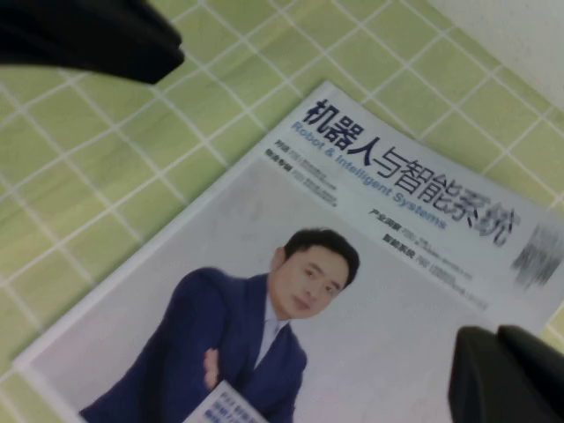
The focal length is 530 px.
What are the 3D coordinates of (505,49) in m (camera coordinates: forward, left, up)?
(0.408, -0.171, 0.131)

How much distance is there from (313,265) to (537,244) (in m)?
0.152

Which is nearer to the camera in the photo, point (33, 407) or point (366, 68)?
point (33, 407)

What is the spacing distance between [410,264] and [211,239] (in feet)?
0.428

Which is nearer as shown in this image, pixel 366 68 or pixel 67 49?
pixel 67 49

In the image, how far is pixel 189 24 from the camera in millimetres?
409

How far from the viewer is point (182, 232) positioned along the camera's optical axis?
1.134 ft

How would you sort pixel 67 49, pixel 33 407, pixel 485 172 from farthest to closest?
pixel 485 172
pixel 33 407
pixel 67 49

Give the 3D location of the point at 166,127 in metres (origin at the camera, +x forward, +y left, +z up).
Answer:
(0.375, 0.080, 0.067)

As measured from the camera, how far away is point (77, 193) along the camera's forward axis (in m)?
0.353

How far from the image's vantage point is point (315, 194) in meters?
0.363

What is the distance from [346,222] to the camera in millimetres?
357

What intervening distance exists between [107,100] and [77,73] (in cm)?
3.3

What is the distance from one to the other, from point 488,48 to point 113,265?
322 mm

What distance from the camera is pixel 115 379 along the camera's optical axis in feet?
1.016

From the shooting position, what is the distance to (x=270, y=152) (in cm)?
37.2

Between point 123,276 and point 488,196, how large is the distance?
250 mm

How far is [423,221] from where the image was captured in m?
0.361

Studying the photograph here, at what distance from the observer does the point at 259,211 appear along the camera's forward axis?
13.99 inches

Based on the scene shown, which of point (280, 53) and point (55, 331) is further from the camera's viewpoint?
point (280, 53)

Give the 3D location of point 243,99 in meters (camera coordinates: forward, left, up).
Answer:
(0.388, 0.026, 0.090)

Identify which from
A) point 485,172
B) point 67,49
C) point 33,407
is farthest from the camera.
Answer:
point 485,172

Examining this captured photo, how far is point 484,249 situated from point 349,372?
12.3cm
